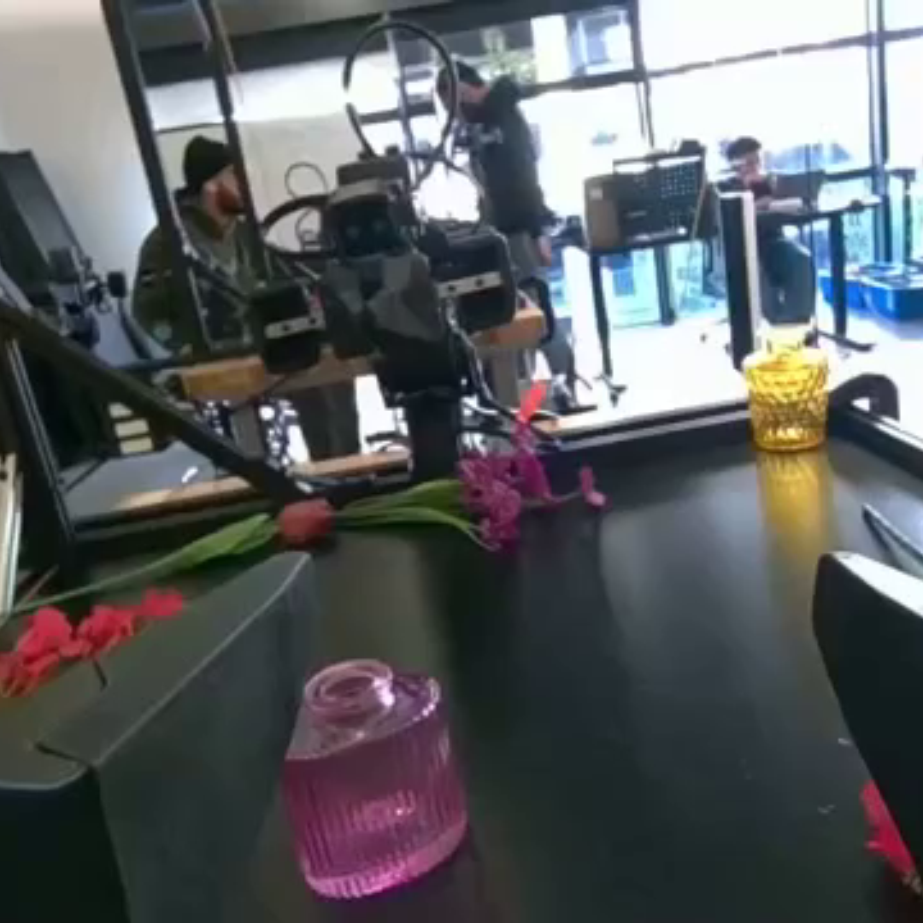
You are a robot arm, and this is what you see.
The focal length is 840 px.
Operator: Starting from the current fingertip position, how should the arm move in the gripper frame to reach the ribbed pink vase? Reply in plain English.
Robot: 6.1 centimeters to the left, 16.5 centimeters down and 15.1 centimeters forward in the hand's frame.
